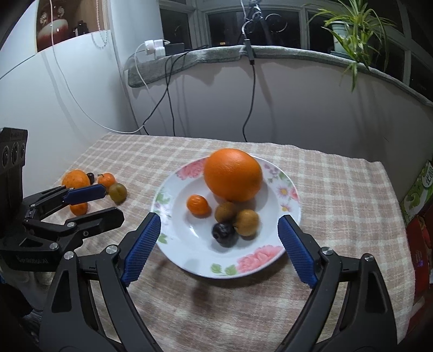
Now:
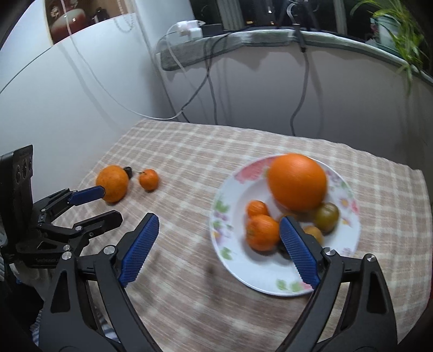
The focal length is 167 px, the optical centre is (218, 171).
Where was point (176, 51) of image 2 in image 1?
[142, 69]
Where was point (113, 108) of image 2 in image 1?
[82, 121]
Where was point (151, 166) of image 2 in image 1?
[110, 172]
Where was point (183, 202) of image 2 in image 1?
[134, 201]
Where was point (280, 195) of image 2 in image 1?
[214, 186]
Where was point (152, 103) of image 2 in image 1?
[117, 118]
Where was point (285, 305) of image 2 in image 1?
[228, 294]
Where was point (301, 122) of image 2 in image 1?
[252, 129]
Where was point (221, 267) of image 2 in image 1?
[161, 255]
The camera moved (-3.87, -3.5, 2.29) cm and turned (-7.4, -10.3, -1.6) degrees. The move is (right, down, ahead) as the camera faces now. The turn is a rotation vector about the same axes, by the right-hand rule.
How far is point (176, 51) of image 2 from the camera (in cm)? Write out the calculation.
In image 1: (142, 69)
Lens distortion: too large to triangulate
Estimated depth ≈ 41.2 cm
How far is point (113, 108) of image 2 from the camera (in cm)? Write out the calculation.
In image 1: (82, 121)
Lens distortion: too large to triangulate
Estimated depth ≈ 42.0 cm
